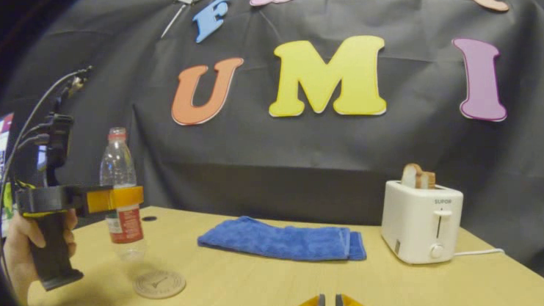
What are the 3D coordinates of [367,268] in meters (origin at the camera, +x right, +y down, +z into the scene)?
(0.167, 0.230, 0.361)

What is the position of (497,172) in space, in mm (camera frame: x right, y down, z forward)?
(604, 14, 453)

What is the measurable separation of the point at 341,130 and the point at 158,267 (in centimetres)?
59.3

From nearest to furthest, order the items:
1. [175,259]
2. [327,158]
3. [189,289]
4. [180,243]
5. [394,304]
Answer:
1. [394,304]
2. [189,289]
3. [175,259]
4. [180,243]
5. [327,158]

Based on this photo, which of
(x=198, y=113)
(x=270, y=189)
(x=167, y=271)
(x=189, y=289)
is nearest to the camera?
(x=189, y=289)

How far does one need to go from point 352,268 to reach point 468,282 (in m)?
0.21

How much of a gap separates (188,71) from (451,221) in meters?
1.09

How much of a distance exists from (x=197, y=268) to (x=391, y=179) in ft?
1.77

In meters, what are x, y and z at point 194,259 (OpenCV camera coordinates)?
(-0.170, 0.229, 0.433)

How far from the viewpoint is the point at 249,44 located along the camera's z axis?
33.97 inches

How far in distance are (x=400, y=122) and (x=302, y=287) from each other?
1.730 feet

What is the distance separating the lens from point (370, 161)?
2.040 ft

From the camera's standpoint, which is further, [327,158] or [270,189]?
[270,189]

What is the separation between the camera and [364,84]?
0.64m

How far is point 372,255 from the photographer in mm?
422

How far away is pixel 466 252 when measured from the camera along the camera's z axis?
348 millimetres

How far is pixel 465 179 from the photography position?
0.50 m

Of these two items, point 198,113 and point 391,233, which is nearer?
point 391,233

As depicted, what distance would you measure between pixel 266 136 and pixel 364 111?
307mm

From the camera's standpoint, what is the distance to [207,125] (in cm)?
87.7

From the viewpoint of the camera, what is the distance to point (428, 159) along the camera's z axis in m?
0.55

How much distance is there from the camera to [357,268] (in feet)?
1.21
